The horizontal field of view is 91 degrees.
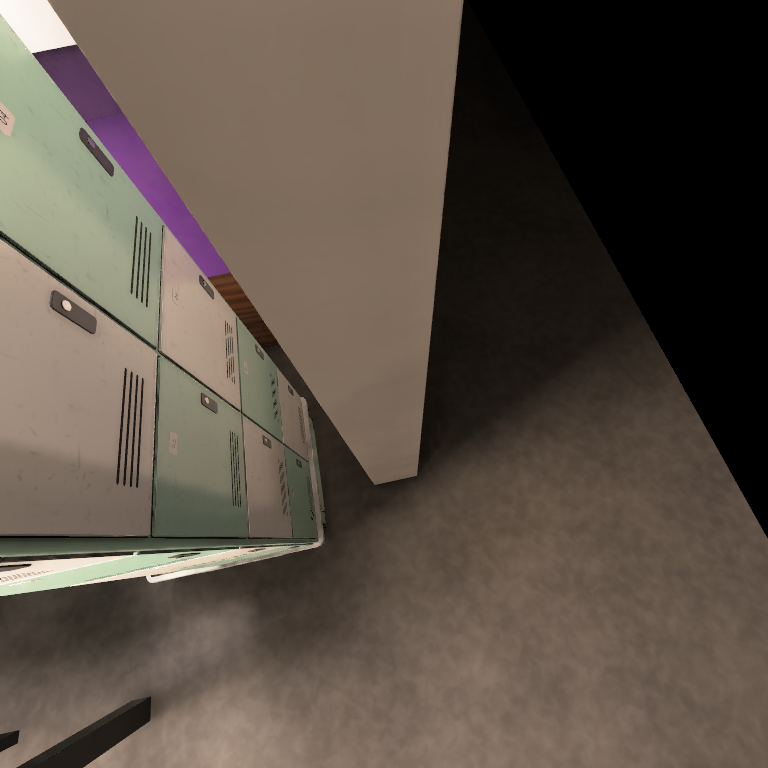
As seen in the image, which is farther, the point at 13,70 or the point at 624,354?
the point at 624,354

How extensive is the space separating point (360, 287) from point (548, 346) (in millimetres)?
1575

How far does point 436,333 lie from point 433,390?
0.293m

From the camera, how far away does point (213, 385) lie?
72.8cm

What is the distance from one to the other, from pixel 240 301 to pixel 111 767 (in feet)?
5.430

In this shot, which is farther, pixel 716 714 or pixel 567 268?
pixel 567 268

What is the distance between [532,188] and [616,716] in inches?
92.31

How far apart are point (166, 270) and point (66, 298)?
25.7 cm

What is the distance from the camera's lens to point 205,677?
1.331 metres

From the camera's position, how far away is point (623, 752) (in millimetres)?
1183

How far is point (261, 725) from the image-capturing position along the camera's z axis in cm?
126.9

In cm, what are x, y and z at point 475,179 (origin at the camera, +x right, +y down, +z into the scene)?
(52.5, -117.3, 215.9)

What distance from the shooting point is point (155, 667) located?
1.353 meters

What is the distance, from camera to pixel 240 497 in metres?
0.741

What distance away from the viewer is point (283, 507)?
0.992 metres

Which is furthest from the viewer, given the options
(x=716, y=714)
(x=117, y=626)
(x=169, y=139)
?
(x=117, y=626)

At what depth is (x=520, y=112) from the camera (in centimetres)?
235.1

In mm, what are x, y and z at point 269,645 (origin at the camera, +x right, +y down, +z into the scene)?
(-412, 942, 1355)

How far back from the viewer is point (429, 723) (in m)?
1.242

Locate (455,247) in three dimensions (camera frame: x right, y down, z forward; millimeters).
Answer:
(377, -719, 1983)

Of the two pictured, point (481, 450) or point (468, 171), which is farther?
point (468, 171)

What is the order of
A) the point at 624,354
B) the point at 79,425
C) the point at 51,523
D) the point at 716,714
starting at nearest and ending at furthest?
the point at 51,523 → the point at 79,425 → the point at 716,714 → the point at 624,354

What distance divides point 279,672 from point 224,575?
39.3cm
